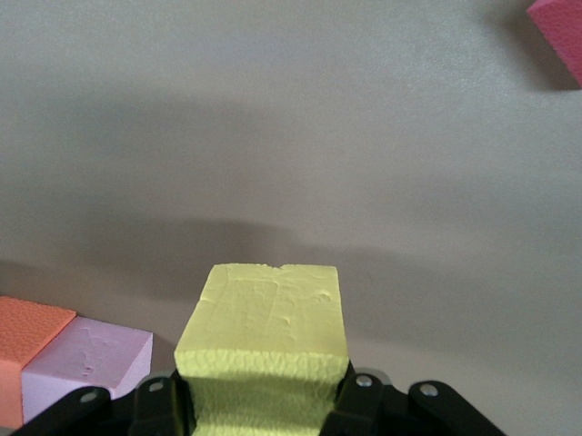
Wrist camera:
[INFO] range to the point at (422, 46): 8.0 inches.
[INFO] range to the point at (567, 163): 8.8 inches.
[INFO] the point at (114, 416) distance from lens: 4.1 inches.
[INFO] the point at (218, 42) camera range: 8.1 inches.
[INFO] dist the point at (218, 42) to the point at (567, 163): 9.1 inches.
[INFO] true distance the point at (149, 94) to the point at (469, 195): 8.5 inches.
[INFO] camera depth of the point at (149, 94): 8.5 inches.
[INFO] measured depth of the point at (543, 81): 8.2 inches.
